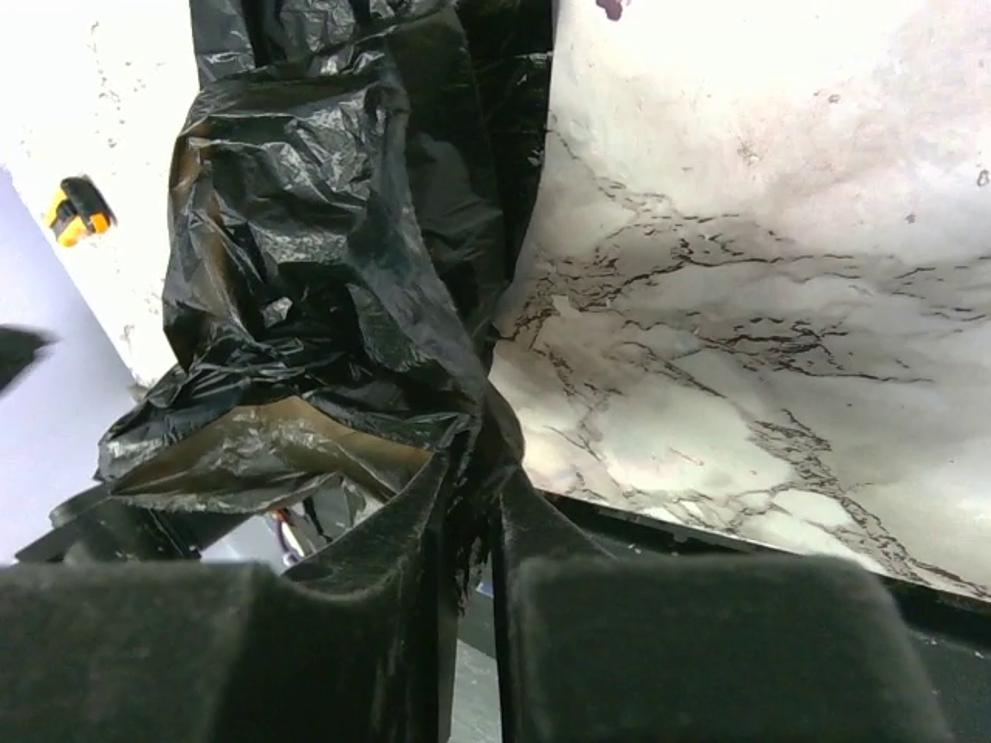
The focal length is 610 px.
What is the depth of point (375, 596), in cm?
6.1
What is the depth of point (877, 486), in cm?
13.4
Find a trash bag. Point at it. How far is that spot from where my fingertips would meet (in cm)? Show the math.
Where the fingertips would meet: at (476, 455), depth ~ 14.9 cm
Trash bag: at (346, 215), depth ~ 13.3 cm
Forward = object depth - fingertip depth = 13.3 - 14.9 = -1.6 cm
Right of the fingertips ~ -2.8 cm
Down from the fingertips ~ -5.5 cm
Distance = sqrt(forward**2 + right**2 + down**2) = sqrt((-1.6)**2 + (-2.8)**2 + (-5.5)**2) = 6.4 cm
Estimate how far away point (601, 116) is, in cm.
13.3
